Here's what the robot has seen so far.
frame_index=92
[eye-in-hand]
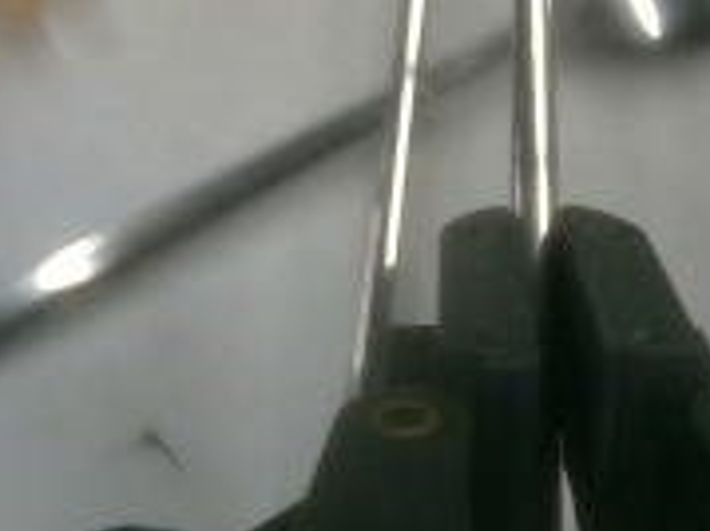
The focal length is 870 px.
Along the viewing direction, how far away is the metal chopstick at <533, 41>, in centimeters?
16
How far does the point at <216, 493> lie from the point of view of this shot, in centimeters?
15
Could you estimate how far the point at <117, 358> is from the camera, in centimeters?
16
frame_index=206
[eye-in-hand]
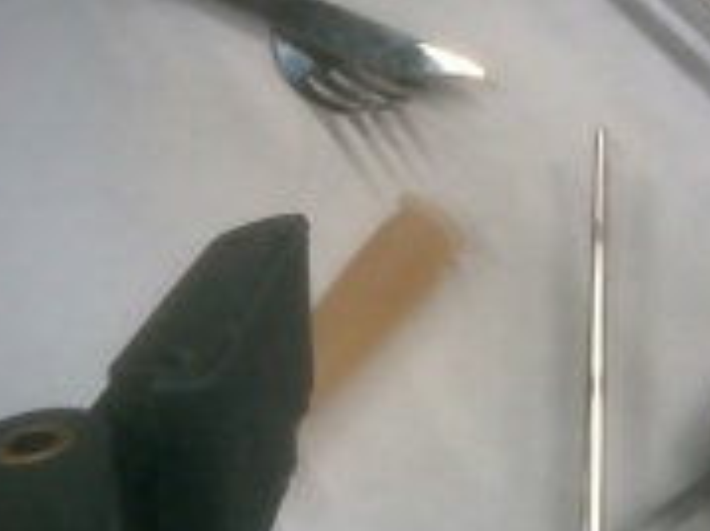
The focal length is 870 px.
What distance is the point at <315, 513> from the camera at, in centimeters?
20
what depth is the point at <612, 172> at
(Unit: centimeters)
22
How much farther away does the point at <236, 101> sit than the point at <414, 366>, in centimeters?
5
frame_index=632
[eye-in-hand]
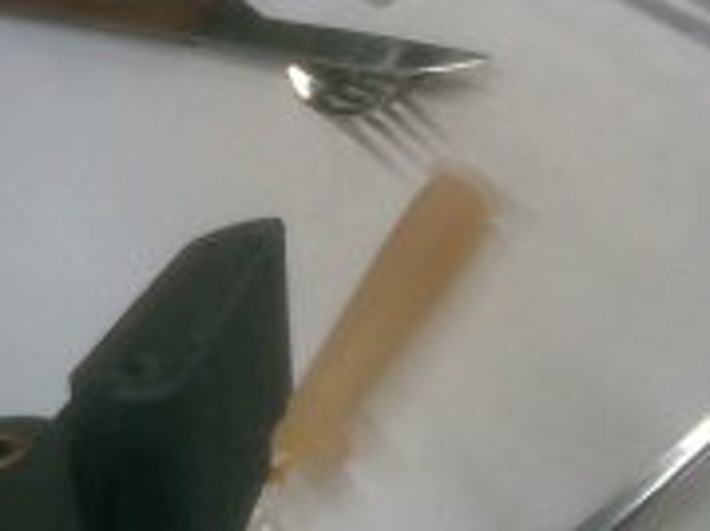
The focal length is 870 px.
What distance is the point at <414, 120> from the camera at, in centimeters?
25
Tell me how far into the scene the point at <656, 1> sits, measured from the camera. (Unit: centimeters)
26
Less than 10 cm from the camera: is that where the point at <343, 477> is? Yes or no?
No
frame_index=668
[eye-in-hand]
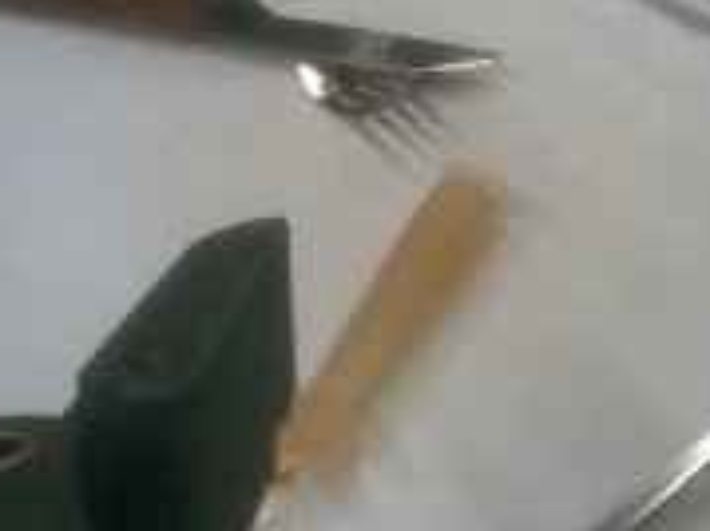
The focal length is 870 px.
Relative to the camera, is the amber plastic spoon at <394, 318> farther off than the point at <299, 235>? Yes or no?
No
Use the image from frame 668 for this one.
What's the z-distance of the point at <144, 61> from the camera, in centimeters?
30
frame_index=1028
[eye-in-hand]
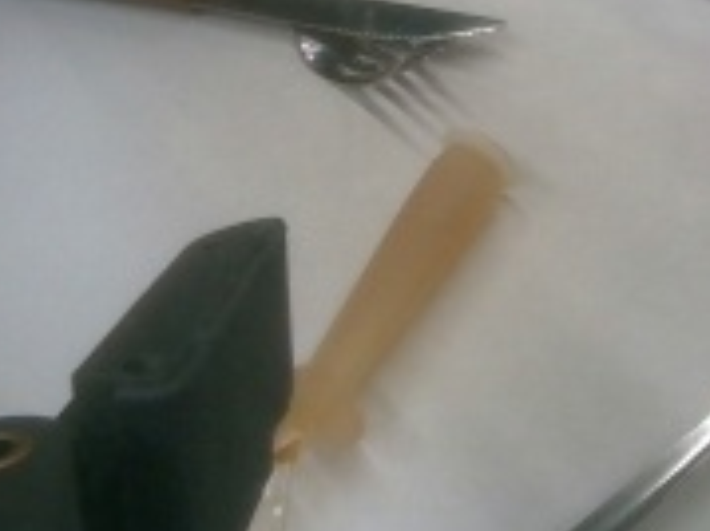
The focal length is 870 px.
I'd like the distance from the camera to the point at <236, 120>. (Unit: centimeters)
26
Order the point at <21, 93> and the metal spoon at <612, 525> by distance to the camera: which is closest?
metal spoon at <612, 525>
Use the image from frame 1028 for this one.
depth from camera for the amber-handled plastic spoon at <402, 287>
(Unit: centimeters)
20
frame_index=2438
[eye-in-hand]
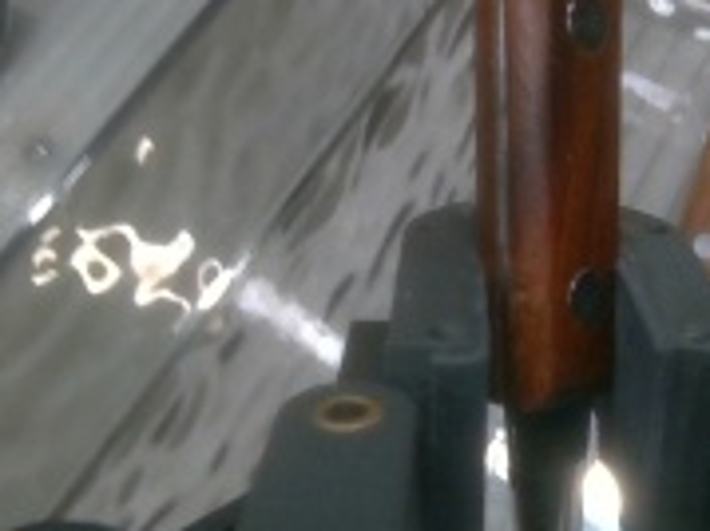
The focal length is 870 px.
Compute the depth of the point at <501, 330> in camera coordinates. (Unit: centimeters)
9
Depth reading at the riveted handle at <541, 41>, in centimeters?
8
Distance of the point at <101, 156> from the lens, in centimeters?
16
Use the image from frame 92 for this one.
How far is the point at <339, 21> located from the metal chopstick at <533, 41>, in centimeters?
4
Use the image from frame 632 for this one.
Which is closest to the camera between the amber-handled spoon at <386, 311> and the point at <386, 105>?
amber-handled spoon at <386, 311>
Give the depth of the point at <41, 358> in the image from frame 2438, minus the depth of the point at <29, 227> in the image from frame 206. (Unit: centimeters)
-8
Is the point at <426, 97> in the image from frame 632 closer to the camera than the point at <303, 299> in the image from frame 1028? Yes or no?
No
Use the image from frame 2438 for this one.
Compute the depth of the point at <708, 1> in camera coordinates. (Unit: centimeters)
24
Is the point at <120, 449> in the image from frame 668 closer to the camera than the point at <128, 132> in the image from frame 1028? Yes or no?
Yes
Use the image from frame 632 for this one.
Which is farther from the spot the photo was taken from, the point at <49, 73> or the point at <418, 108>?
point at <49, 73>
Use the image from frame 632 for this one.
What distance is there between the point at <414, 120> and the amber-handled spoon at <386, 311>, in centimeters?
7
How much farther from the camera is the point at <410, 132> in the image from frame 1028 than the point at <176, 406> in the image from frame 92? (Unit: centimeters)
8
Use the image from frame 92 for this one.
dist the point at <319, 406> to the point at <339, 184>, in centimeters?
4
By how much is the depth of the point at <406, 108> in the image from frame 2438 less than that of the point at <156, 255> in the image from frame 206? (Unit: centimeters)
6
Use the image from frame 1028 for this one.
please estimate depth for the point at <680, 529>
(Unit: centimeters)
16
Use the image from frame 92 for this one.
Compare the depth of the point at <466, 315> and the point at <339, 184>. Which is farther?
point at <339, 184>
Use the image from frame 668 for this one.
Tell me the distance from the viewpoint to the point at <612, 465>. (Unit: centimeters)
18
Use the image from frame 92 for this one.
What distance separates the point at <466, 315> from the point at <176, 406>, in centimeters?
9
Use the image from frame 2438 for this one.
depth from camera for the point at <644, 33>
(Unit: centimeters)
24
